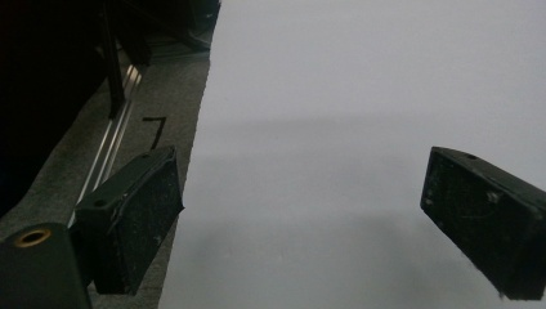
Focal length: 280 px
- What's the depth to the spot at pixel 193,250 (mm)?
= 138
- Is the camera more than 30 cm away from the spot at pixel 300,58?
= no
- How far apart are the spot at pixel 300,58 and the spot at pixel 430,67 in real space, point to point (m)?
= 0.090
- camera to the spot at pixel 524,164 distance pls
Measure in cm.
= 13.9
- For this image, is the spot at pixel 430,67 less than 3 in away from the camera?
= no
